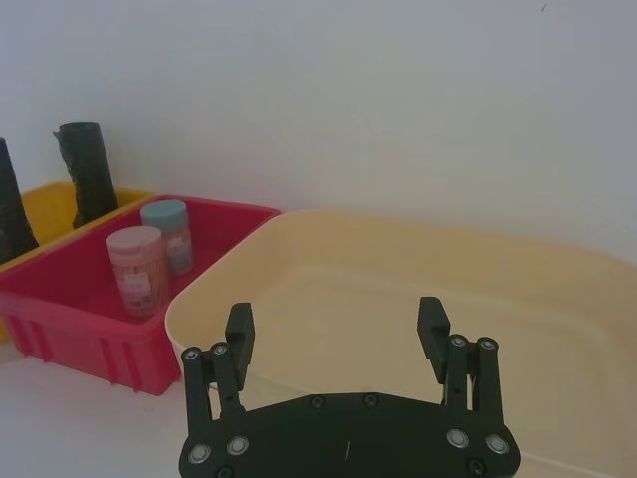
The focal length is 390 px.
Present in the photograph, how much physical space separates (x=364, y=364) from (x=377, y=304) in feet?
0.28

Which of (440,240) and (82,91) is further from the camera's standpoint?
(82,91)

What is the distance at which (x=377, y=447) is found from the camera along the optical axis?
0.330 ft

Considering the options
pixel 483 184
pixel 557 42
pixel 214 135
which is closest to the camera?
pixel 557 42

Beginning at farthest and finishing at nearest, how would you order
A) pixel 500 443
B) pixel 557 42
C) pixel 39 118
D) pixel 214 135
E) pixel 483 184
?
pixel 39 118 > pixel 214 135 > pixel 483 184 > pixel 557 42 > pixel 500 443

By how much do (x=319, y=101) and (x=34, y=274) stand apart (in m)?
0.32

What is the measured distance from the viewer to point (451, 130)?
38.1 centimetres

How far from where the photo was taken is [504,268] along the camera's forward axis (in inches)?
15.32

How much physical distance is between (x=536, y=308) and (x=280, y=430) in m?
0.36

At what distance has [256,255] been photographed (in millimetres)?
397

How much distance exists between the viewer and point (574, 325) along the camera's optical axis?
0.37 metres

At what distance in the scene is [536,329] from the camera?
0.37 metres

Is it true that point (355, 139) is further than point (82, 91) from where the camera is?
No

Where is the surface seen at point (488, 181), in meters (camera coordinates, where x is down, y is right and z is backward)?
(-0.057, 0.168, -0.390)

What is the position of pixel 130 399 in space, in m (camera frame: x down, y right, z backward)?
(0.126, -0.149, -0.304)

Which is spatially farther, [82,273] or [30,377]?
[82,273]

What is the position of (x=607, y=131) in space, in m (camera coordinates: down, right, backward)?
(-0.094, 0.252, -0.339)

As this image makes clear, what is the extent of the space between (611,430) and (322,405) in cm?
27.1

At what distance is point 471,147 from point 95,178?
42.8 cm

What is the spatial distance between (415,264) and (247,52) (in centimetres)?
28.8

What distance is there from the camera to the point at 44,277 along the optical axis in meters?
0.37

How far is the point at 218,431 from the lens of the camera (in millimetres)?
106

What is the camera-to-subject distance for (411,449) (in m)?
0.10
